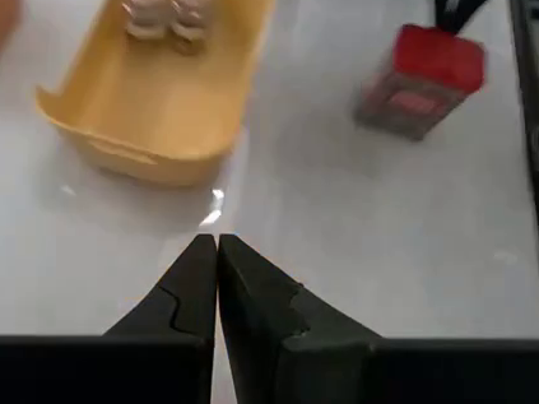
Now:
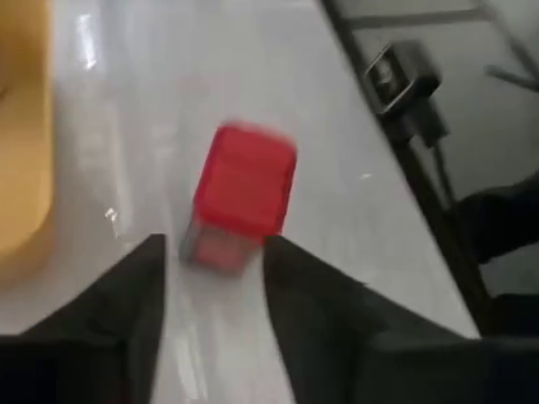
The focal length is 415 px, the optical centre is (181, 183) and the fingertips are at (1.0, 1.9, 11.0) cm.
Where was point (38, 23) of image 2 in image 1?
[257, 5]
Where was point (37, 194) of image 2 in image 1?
[210, 132]
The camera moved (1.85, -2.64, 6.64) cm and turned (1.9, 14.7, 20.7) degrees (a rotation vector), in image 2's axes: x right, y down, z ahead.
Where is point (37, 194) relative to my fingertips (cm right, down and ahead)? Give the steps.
Same point in image 1: (210, 132)
Lens distortion: small
Corrected for the turn = (210, 132) rotated by (-1.9, -14.7, -20.7) degrees = (87, 157)
Parallax in x = 87 - 37 = 50 px
Pixels from centre = 87 - 181 = -94 px
Depth = (focal length · move right - pixels from centre · move ahead) / parallax = (415 · 1.85 - (-94) · 6.64) / 50 = (767.75 - (-624.16)) / 50 = 1391.91 / 50 = 27.8 cm
Right of the camera = (x - centre x) · depth / focal length = (37 - 181) · 27.8 / 415 = -9.6 cm
Down from the camera = (y - centre y) · depth / focal length = (194 - 183) · 27.8 / 415 = 0.7 cm
Offset = (right, down, depth) - fingertips = (-9.6, 0.7, 27.8) - (1.0, 1.9, 11.0) = (-10.6, -1.2, 16.8) cm
Would closing now pinch that exact spot? no
